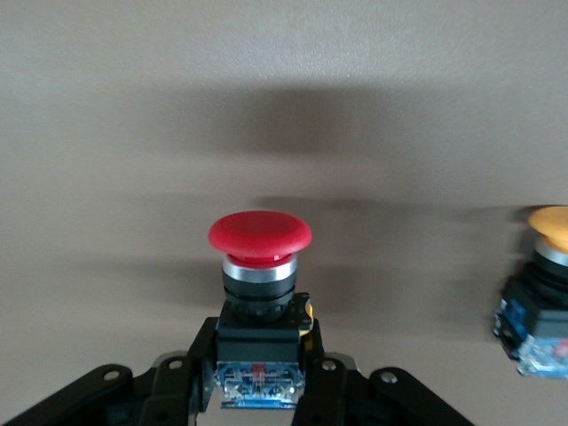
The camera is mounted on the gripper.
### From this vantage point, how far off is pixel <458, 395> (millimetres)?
approximately 206 mm

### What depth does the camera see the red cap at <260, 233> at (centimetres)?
approximately 12.3 cm

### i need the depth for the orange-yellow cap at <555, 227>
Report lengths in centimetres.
approximately 14.7 cm

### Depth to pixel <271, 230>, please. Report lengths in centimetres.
approximately 12.6 cm

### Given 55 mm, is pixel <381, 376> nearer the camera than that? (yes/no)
no

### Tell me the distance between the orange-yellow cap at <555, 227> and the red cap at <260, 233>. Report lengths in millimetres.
approximately 127 mm

